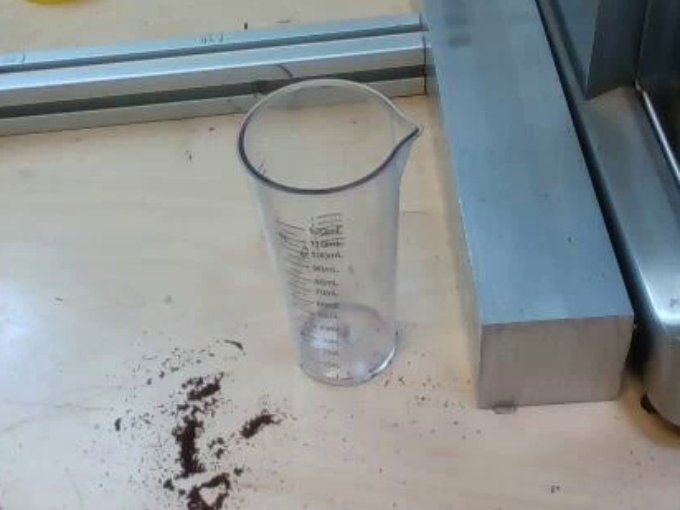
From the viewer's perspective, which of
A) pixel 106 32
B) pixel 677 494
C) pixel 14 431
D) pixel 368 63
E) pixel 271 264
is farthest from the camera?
pixel 106 32

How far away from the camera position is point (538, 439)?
36.7 cm

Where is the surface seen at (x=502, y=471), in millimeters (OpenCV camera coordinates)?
(58, 77, 360)

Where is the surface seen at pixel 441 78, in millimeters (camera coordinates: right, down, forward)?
(44, -77, 434)

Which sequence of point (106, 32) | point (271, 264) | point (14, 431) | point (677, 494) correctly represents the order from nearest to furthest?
point (677, 494), point (14, 431), point (271, 264), point (106, 32)

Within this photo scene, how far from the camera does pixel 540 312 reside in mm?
343

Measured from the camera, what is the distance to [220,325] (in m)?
0.413

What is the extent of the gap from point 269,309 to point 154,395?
0.195 ft

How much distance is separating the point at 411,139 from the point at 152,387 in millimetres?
154

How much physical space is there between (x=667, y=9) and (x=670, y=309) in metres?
0.122

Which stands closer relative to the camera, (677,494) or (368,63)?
(677,494)

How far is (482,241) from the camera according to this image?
0.367 meters

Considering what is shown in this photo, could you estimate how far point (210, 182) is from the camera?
471 mm

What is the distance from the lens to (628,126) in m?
0.399

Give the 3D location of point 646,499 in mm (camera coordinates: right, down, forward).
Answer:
(104, 83, 350)

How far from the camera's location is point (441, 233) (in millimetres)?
438

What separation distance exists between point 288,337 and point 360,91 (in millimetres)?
120

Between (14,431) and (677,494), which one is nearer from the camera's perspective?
(677,494)

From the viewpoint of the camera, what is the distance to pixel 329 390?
1.272ft

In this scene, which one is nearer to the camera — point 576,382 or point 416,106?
point 576,382

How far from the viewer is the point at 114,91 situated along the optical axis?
49.4 centimetres

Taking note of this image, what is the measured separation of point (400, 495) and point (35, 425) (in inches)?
5.66

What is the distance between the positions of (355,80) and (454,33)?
0.063m
